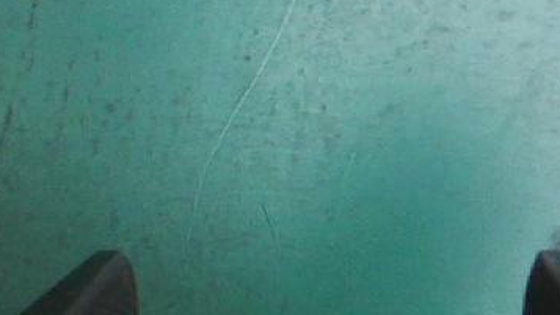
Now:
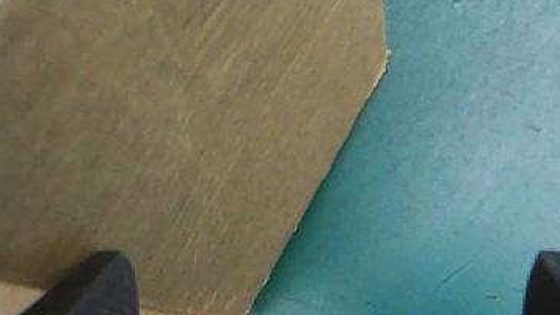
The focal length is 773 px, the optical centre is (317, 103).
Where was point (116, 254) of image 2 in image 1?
on the gripper
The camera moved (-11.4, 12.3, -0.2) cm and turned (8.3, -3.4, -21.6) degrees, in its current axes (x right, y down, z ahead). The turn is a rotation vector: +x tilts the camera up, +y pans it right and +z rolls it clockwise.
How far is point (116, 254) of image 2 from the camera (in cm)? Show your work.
Match in image 1: it moves with the camera, so can't triangulate
Estimated depth ≈ 11.6 cm
